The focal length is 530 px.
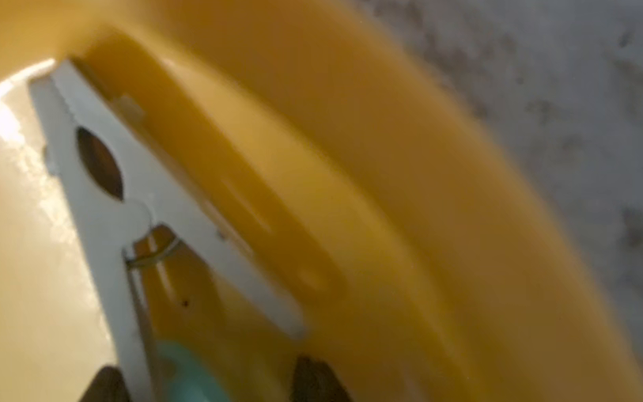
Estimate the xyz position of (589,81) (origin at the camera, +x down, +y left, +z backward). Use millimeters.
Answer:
(-19, -42, -94)

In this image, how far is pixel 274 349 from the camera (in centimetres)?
10.3

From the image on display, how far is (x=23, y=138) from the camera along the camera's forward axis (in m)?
0.09

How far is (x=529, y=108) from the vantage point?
9.5 cm

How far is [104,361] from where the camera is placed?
10.3 centimetres

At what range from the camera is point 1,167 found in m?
0.09

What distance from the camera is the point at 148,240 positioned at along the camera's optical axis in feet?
0.30

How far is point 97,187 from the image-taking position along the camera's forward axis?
0.272 ft

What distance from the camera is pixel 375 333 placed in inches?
4.05

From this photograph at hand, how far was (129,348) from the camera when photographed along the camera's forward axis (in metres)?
0.09

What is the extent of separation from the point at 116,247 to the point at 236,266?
20mm

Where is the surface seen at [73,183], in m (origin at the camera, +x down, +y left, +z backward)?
(-0.002, 0.040, -0.082)

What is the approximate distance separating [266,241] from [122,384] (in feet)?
0.10

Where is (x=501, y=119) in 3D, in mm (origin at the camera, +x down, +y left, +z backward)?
(-13, -29, -95)
